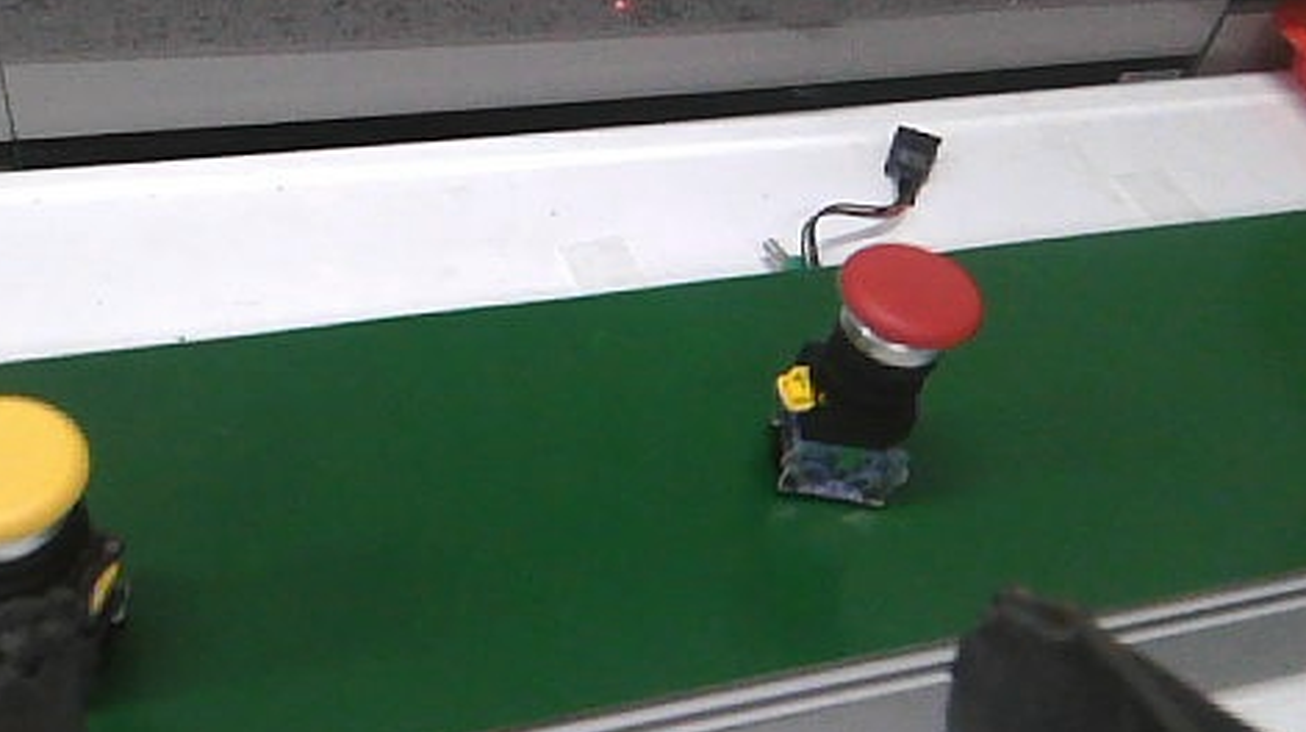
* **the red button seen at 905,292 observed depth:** 14 in.
